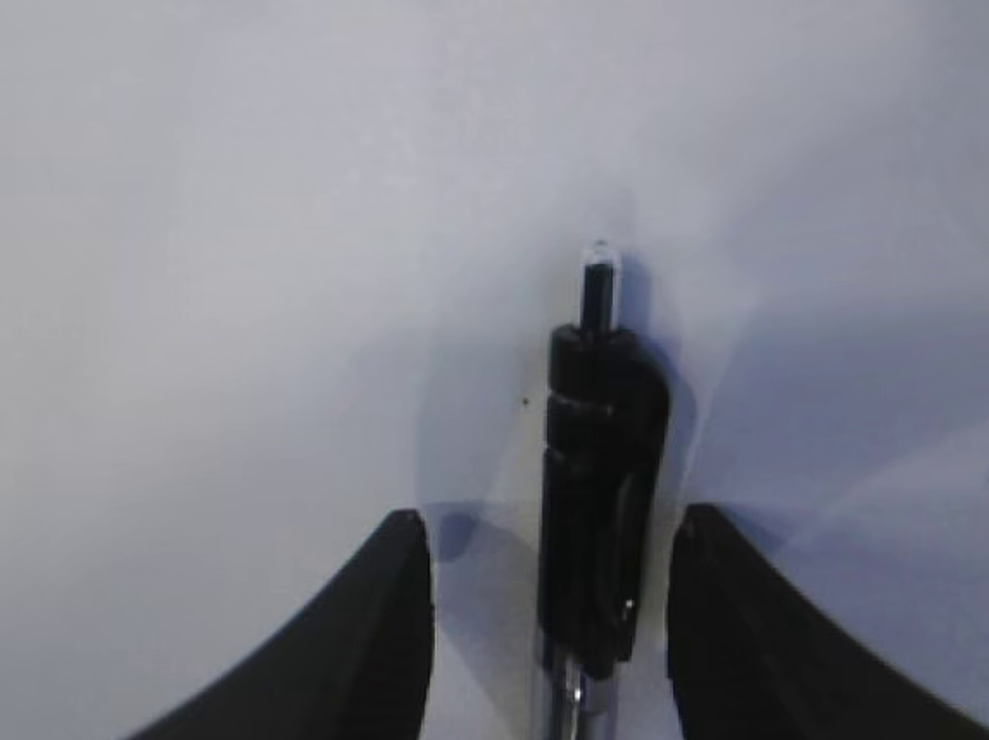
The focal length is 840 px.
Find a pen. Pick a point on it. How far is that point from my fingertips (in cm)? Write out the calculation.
Where the fingertips would meet: pixel (546, 533), depth ≈ 12.1 cm
Pen: pixel (587, 544), depth ≈ 11.4 cm
Ahead = object depth - fingertip depth = 11.4 - 12.1 = -0.7 cm
Right of the fingertips ≈ 0.6 cm
Down from the fingertips ≈ 0.0 cm
Total distance = √(ahead² + right² + down²) = √((-0.7)² + 0.6² + 0.0²) = 0.9 cm
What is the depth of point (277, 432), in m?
0.128
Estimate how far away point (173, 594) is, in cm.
14.0
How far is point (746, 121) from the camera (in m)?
0.105
